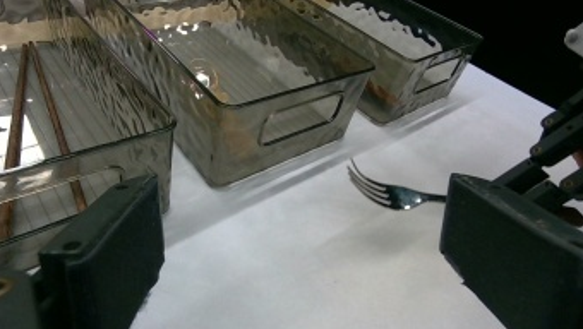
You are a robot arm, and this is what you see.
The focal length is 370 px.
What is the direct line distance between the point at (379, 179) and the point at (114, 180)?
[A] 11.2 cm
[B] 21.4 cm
[B]
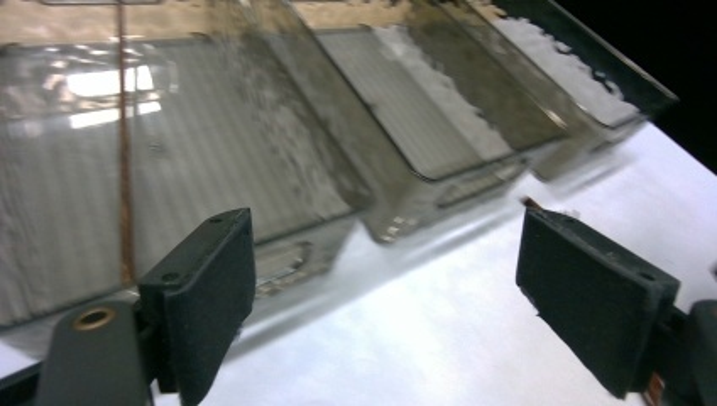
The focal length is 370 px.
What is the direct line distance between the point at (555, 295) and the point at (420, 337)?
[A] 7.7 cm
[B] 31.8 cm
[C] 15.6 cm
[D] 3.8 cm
[C]
